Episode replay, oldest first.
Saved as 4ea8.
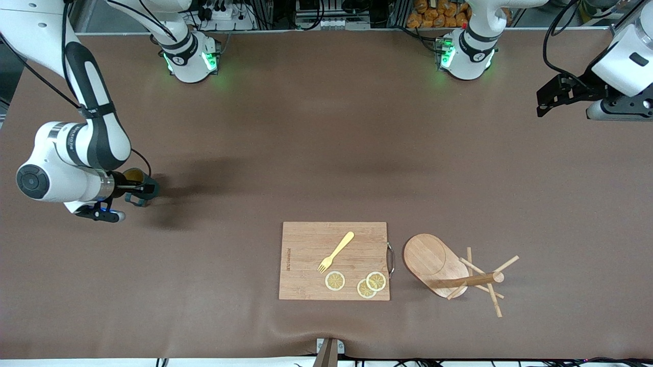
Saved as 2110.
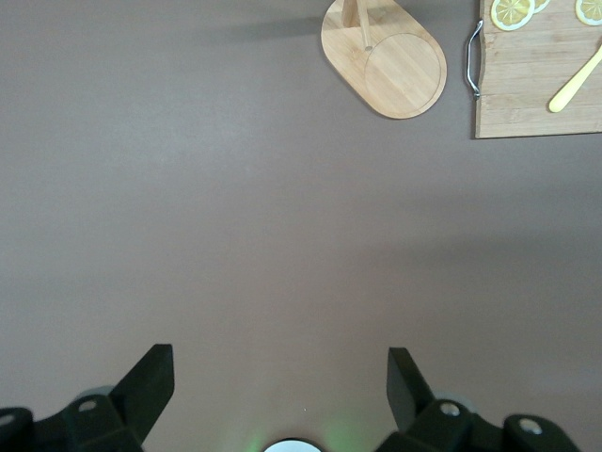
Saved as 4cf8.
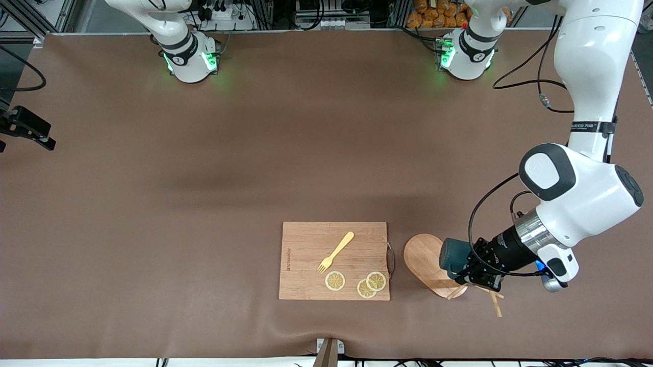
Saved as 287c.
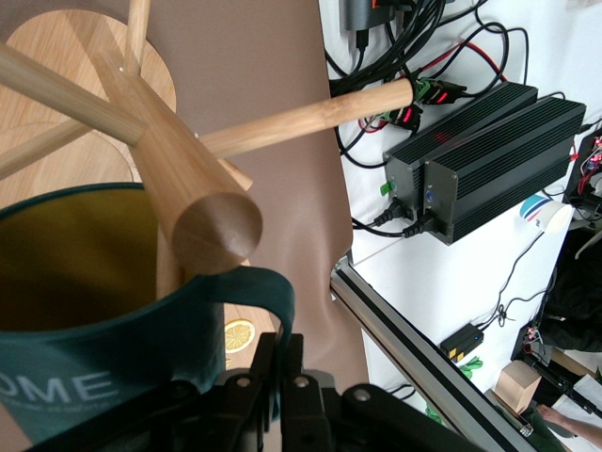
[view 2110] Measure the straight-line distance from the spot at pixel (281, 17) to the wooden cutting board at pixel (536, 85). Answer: 409mm.
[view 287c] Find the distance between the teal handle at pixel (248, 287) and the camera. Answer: 123mm.
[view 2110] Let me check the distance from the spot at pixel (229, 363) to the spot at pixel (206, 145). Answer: 396mm.
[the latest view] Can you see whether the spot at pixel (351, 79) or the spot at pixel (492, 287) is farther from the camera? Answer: The spot at pixel (492, 287).
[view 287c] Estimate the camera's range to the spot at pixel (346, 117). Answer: 132mm.
